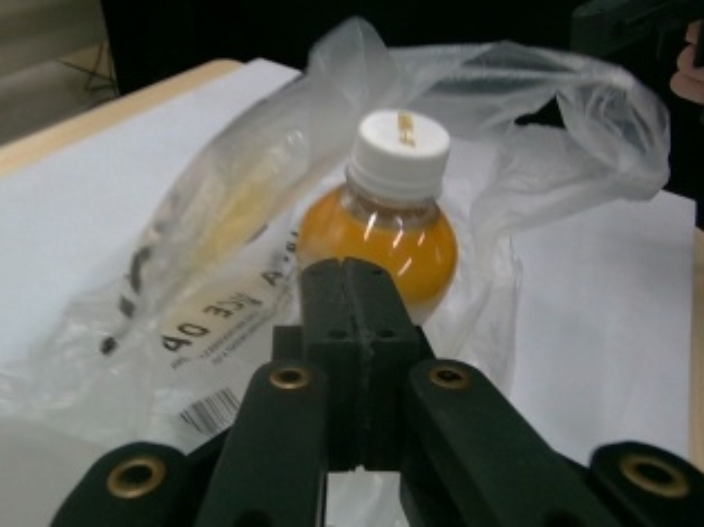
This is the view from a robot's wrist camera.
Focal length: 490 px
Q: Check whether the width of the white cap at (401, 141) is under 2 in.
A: Yes.
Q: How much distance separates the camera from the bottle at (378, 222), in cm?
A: Approximately 16.3 cm.
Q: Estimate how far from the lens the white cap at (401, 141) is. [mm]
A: Approximately 149 mm.
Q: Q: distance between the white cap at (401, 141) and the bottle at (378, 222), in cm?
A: Approximately 2.8 cm.
